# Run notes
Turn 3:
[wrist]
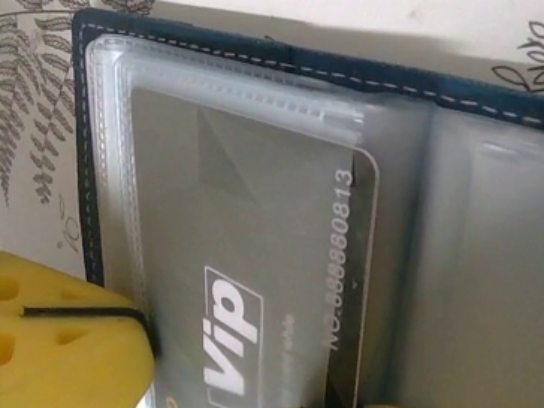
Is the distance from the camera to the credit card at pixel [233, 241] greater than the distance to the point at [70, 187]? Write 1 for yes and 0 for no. 0
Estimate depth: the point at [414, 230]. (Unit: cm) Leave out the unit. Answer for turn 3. 7.7
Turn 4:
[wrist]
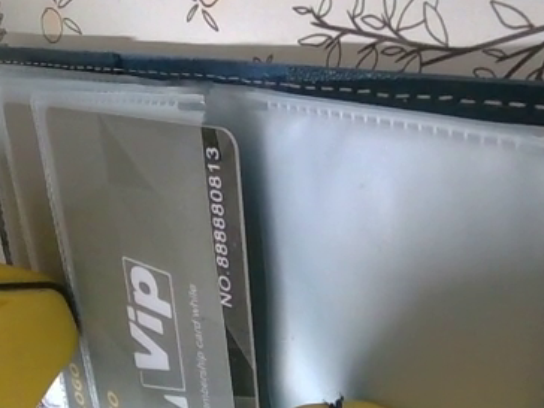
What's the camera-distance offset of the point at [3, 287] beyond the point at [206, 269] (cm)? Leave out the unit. 3.4
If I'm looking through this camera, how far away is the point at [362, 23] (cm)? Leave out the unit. 8.4
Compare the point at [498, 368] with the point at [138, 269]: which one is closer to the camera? point at [498, 368]
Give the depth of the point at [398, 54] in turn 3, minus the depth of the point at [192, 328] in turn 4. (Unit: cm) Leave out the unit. -2.4
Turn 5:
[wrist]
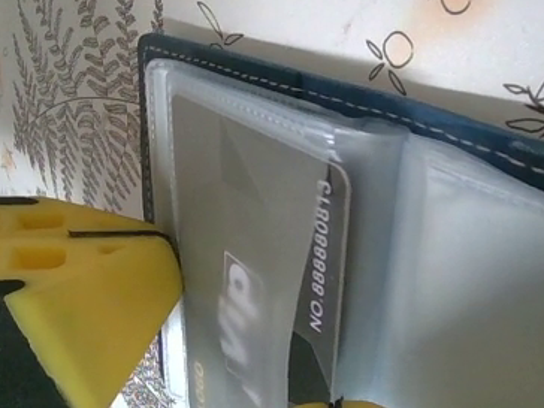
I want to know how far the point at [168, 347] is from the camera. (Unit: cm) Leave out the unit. 17.2
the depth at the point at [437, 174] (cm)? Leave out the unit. 8.4
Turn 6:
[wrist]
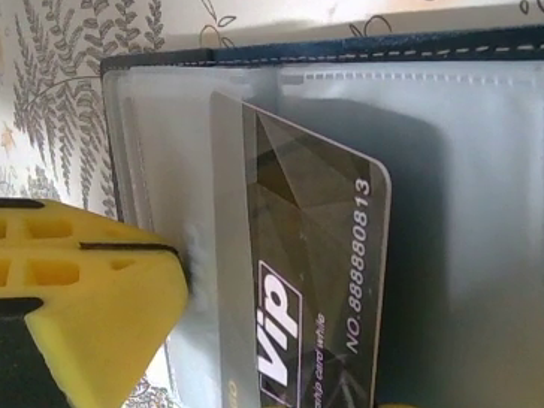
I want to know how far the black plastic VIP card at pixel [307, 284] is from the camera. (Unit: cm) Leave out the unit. 9.6
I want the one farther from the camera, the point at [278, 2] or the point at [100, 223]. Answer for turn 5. point at [100, 223]
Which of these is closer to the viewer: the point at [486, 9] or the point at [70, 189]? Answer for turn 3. point at [486, 9]
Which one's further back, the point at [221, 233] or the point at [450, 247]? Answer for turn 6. point at [221, 233]
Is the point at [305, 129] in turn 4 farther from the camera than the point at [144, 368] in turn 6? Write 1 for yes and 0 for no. 0
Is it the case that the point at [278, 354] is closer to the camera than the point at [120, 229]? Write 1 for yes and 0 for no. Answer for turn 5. 1
